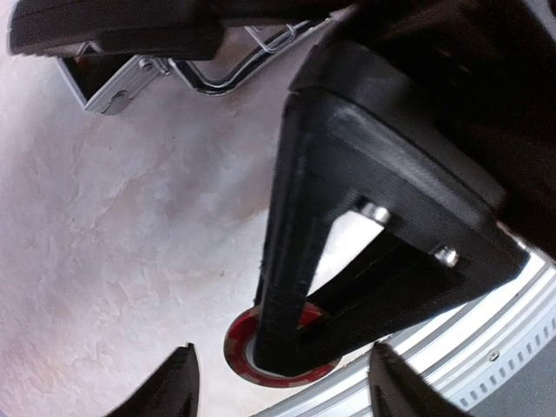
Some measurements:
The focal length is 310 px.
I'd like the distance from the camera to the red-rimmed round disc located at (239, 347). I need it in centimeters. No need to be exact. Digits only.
9
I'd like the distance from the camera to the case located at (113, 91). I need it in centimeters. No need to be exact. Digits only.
14
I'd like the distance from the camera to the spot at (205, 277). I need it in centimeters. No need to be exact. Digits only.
19
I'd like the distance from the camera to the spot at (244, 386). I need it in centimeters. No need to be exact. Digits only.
20
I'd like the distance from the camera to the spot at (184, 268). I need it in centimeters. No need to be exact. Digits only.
19
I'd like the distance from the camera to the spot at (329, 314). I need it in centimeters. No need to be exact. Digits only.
8
